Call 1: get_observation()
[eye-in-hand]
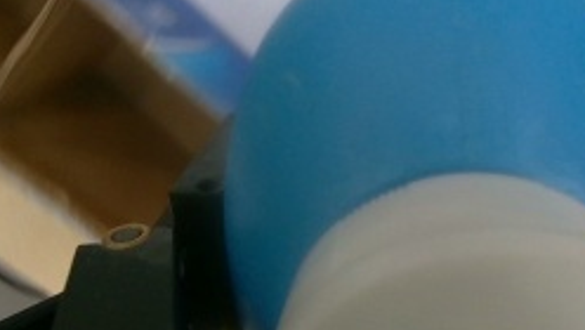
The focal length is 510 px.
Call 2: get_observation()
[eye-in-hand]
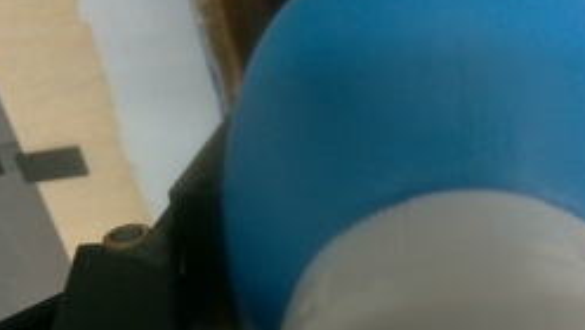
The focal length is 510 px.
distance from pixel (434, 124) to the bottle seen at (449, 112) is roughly 0.3cm
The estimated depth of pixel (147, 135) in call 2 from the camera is 32.8cm.
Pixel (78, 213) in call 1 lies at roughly 29.2cm from the camera.
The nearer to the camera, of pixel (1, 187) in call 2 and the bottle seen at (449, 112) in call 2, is the bottle seen at (449, 112) in call 2.
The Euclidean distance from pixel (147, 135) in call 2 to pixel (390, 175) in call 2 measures 27.4cm.
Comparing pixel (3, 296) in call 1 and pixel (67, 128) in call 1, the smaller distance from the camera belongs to pixel (67, 128) in call 1.
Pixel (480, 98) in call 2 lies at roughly 7.2cm from the camera.
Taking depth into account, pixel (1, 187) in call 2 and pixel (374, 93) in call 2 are 131.8cm apart.
